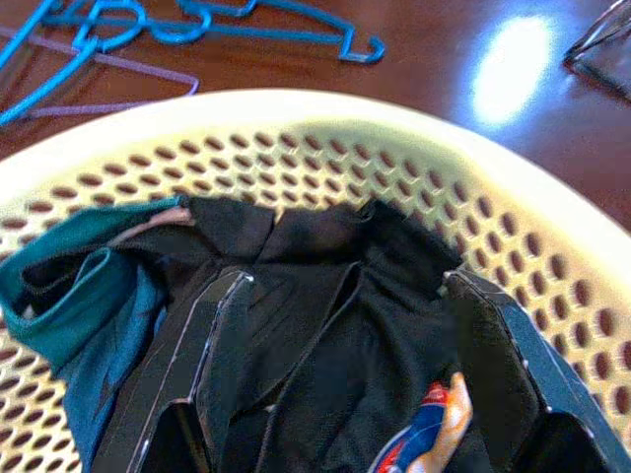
depth from camera for the point at (73, 414) -> 17 cm
Roughly how far is the point at (73, 414) from the point at (395, 261) in the actual scene? -> 16 cm
Checking: how far is the point at (359, 280) from the point at (89, 47)? -> 34 cm
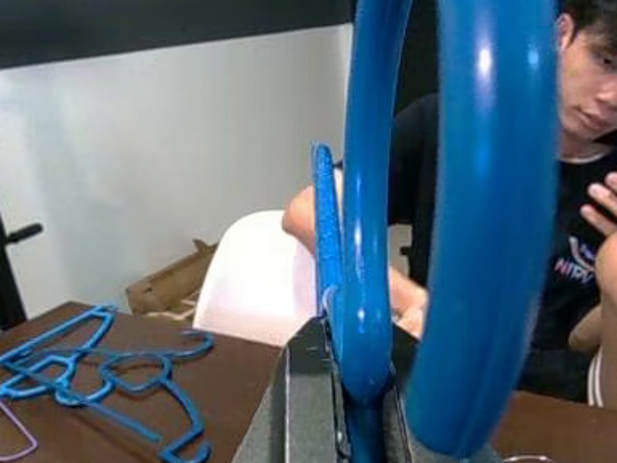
depth from camera for the point at (290, 462) -> 7 cm
Roughly how far is the point at (117, 374) from the point at (103, 450) in the actual scene? -> 14 cm
Checking: how far is the point at (55, 450) from the point at (290, 462)? -> 58 cm
